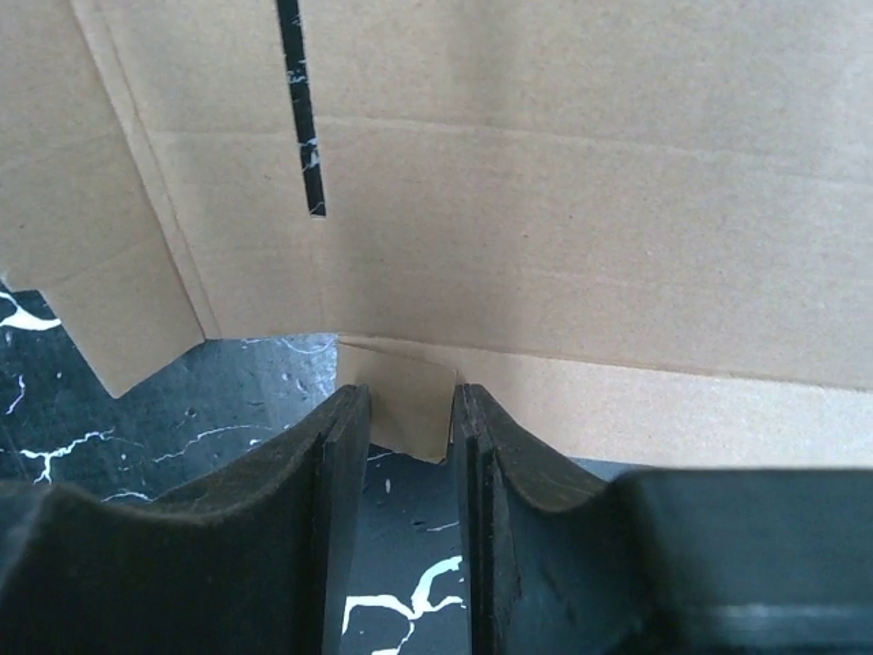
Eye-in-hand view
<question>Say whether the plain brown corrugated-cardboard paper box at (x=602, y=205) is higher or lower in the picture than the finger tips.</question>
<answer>higher</answer>
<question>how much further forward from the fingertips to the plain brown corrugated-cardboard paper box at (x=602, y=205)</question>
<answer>2.3 cm</answer>
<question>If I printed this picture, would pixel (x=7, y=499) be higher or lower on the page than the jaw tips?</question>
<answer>lower</answer>
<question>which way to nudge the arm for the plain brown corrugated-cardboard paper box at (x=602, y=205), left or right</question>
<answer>right</answer>
